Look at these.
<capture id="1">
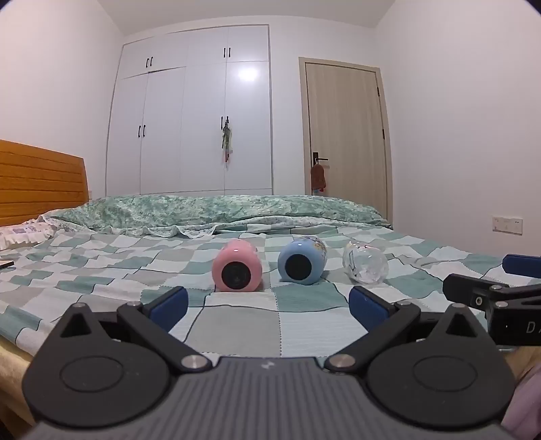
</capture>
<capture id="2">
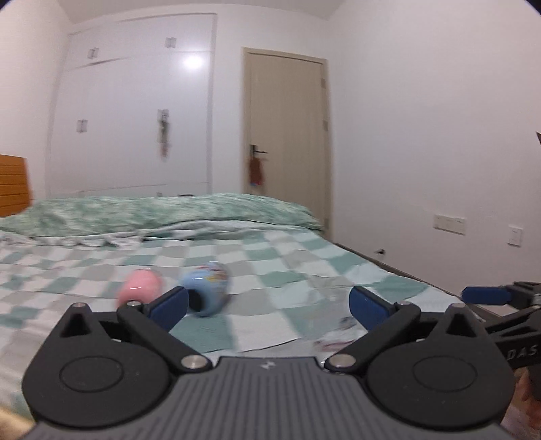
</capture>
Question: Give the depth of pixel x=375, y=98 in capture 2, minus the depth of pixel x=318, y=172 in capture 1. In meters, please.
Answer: -0.52

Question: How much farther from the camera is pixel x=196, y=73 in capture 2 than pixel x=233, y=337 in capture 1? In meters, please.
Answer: 1.75

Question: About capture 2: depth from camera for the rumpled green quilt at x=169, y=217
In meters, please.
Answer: 1.05

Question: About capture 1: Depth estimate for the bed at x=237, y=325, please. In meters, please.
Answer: 0.27

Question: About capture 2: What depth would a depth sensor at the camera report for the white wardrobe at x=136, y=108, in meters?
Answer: 1.91

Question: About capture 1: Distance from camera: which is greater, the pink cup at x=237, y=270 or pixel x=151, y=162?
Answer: pixel x=151, y=162

